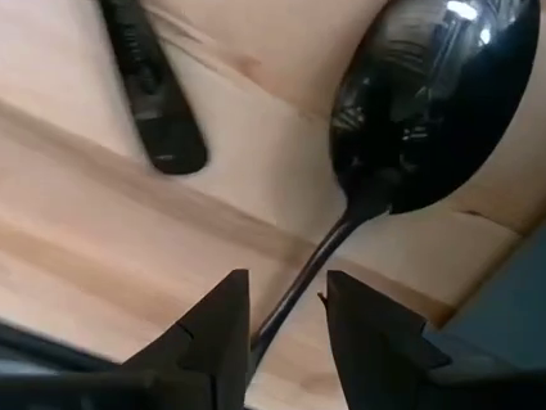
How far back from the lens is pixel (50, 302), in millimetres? ~161 mm.
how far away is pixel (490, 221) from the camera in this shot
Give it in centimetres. ~13.7 cm.
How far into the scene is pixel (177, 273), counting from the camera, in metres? ~0.152 m.
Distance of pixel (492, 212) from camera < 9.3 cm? No.
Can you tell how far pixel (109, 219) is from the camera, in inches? ~5.5 in.
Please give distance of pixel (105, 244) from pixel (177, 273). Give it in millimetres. ~28 mm.
